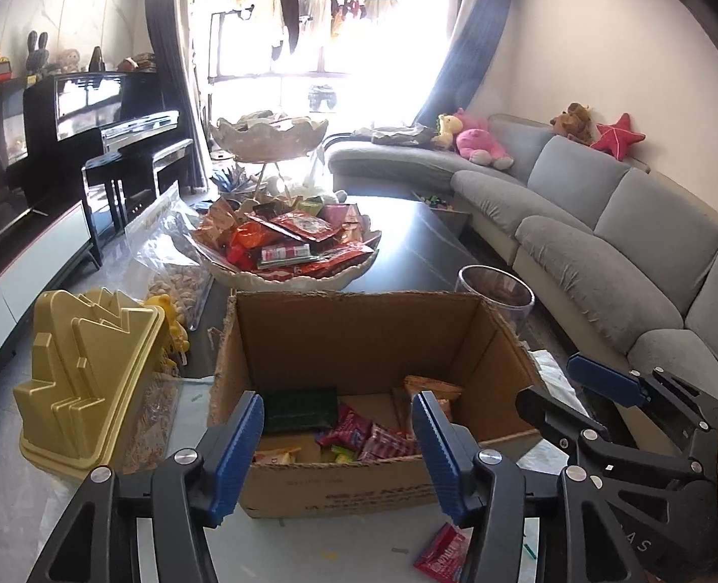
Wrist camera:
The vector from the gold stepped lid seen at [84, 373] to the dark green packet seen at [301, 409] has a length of 21.6cm.
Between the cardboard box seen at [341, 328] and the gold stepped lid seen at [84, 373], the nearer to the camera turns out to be the gold stepped lid.
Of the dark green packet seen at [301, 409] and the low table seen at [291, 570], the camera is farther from the dark green packet.
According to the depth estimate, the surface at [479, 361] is 28.7cm from the camera.
